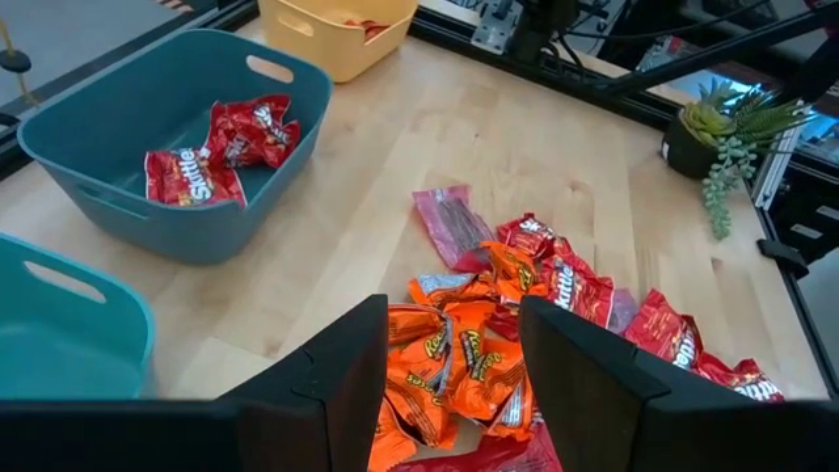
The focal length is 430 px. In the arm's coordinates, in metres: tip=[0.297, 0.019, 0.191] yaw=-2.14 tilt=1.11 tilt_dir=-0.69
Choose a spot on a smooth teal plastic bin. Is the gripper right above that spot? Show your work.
Smooth teal plastic bin: at (135, 110)
Where the gripper would land: below the picture
Offset right in the picture ≈ -0.218 m
Offset up in the picture ≈ 0.249 m
Picture right, in the arm's axes = (cos(yaw), sin(yaw)) = (cos(-2.14), sin(-2.14)) = (-0.539, -0.842)
Picture up, in the arm's axes = (-sin(yaw), cos(yaw)) = (0.842, -0.539)
Move = offset right * picture right + offset up * picture up = -0.218 * (-0.539, -0.842) + 0.249 * (0.842, -0.539) = (0.327, 0.049) m
Target = tip + move = (0.297, 0.019) + (0.327, 0.049) = (0.624, 0.068) m
Length of the move = sqrt(0.327^2 + 0.049^2) = 0.331 m
Lined up (within 0.02 m)? 0.331 >= 0.02, so no
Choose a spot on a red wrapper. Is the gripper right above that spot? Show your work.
Red wrapper: at (662, 329)
Where the gripper would land: below the picture
Offset right in the picture ≈ 0.251 m
Offset up in the picture ≈ 0.136 m
Picture right, in the arm's axes = (cos(yaw), sin(yaw)) = (cos(-2.14), sin(-2.14)) = (-0.539, -0.842)
Picture up, in the arm's axes = (-sin(yaw), cos(yaw)) = (0.842, -0.539)
Move = offset right * picture right + offset up * picture up = 0.251 * (-0.539, -0.842) + 0.136 * (0.842, -0.539) = (-0.021, -0.285) m
Target = tip + move = (0.297, 0.019) + (-0.021, -0.285) = (0.276, -0.266) m
Length of the move = sqrt((-0.021)^2 + (-0.285)^2) = 0.286 m
Lined up (within 0.02 m)? 0.286 >= 0.02, so no
